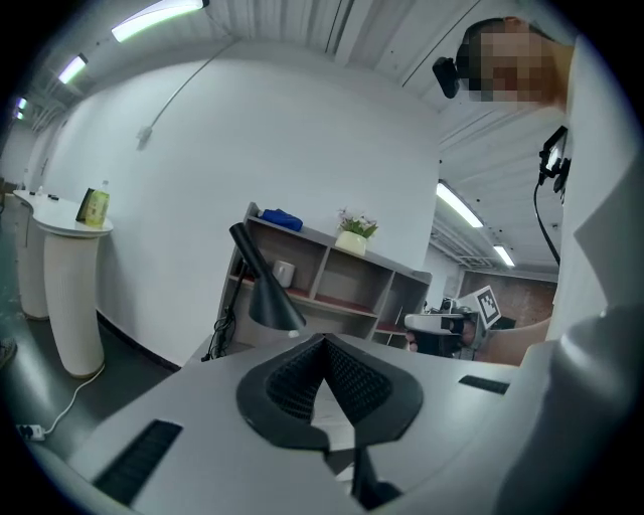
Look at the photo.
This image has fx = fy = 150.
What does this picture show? A fisheye view from a black gripper over a light grey table, with a black desk lamp, a grey shelf unit against a white wall, and a person on the right holding a device.
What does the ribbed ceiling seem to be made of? Painted corrugated metal
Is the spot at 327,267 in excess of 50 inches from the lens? No.
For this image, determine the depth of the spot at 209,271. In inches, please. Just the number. 24.5
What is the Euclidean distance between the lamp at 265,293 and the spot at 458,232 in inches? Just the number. 176.6
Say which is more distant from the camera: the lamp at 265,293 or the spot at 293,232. spot at 293,232
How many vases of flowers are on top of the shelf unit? One
